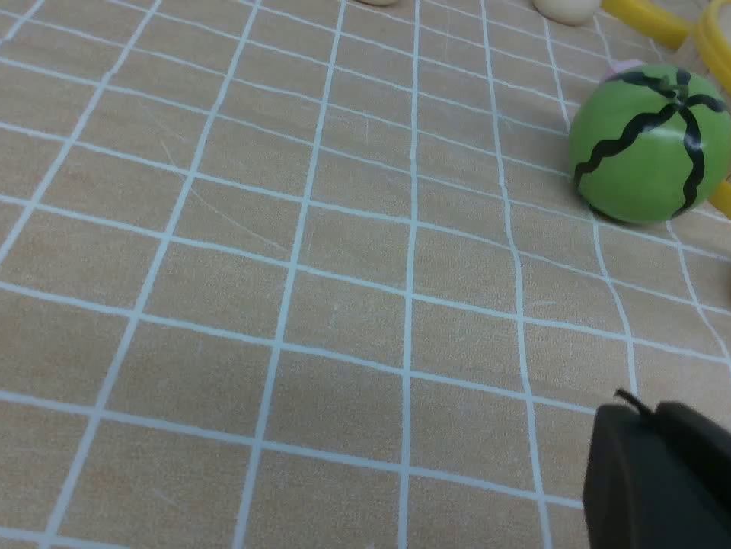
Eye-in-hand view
Checking the spot at (505, 483) against the spot at (680, 372), the one with less depth is the spot at (505, 483).
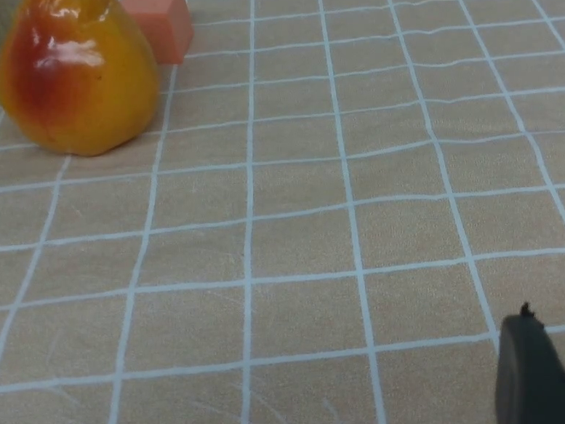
Checking the spot at (210, 310) against the spot at (177, 46), the one with less depth is the spot at (210, 310).
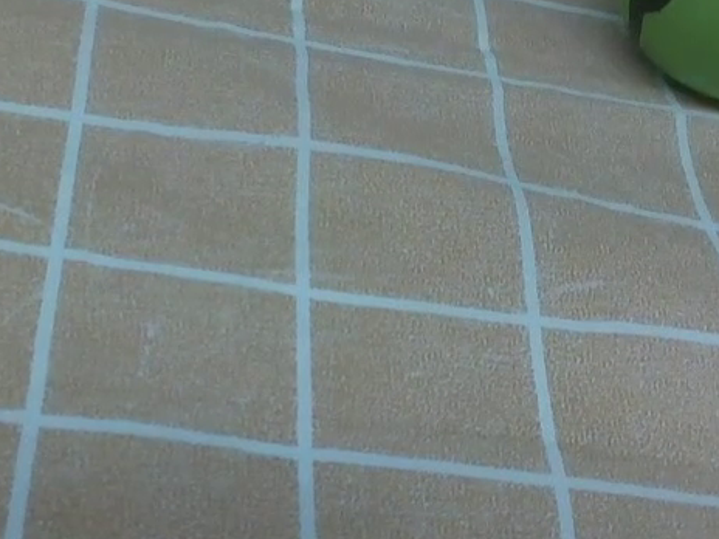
Checking the spot at (188, 79) against the spot at (496, 418), the one with less depth is the spot at (496, 418).
